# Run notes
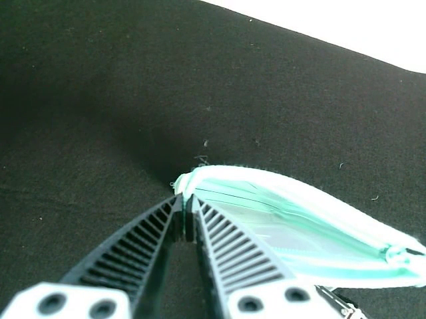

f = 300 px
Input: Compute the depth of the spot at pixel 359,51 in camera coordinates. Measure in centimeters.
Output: About 35.3 cm
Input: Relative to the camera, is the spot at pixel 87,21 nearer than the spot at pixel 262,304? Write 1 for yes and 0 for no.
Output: 0
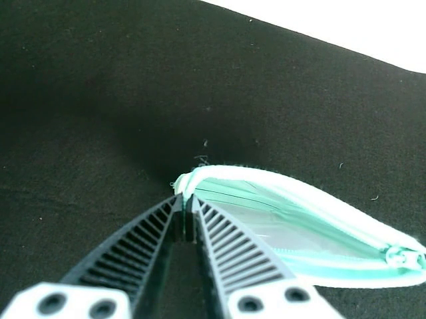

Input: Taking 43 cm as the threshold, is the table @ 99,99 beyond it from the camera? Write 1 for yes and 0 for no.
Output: 0
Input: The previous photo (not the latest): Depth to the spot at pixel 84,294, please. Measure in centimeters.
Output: About 7.2 cm
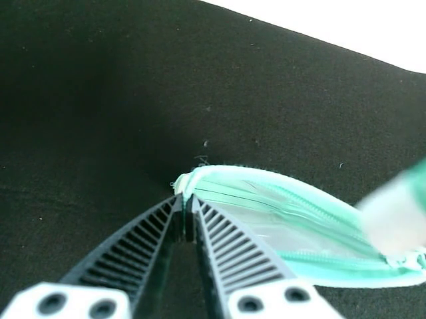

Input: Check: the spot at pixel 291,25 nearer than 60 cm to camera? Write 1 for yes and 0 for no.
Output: 1
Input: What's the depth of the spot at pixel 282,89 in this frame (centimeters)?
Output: About 31.0 cm
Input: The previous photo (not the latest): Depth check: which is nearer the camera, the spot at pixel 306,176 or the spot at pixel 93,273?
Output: The spot at pixel 93,273
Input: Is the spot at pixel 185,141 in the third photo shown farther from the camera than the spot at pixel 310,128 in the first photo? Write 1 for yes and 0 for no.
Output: 0
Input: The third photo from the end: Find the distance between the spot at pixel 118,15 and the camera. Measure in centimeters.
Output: About 31.9 cm
